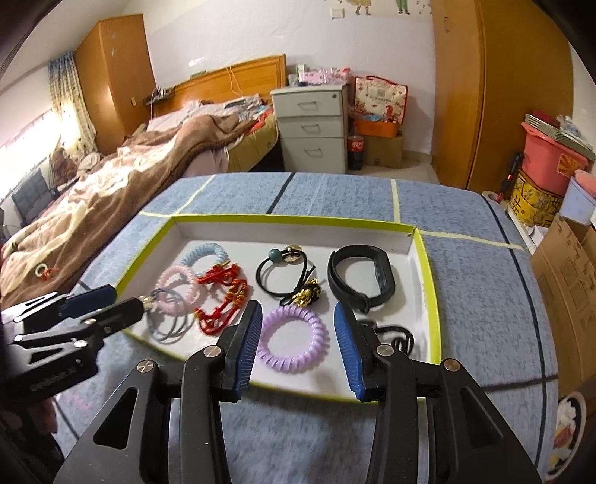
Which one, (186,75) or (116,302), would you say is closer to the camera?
(116,302)

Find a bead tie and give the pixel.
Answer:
(285, 268)

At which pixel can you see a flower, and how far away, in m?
[168,317], 0.186 m

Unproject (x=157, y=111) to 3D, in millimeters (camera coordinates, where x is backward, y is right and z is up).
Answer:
(-1672, -1387, 1384)

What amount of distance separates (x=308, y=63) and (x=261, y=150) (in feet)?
2.76

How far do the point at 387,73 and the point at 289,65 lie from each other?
70.2cm

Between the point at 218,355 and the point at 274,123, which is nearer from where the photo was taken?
the point at 218,355

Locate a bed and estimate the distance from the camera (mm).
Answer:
(112, 186), 716 mm

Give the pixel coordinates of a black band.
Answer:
(361, 277)

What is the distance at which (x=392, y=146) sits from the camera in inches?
51.09

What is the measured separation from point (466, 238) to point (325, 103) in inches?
44.01

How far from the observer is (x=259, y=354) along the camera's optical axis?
0.502ft

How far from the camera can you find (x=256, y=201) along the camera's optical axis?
0.31 m

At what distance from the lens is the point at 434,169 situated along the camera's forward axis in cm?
132.2

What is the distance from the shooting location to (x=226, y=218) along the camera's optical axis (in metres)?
0.24

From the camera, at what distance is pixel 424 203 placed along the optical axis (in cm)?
26.3

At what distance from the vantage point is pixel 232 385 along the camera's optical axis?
6.3 centimetres

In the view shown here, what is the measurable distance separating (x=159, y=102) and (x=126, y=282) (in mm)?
2359

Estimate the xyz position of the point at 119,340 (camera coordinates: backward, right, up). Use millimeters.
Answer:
(-167, -179, -92)

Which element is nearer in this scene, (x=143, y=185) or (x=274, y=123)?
(x=143, y=185)

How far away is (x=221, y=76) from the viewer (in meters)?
1.36

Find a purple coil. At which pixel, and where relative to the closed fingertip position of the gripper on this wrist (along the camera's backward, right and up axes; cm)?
(294,341), offset (-3.1, -0.2, -3.1)
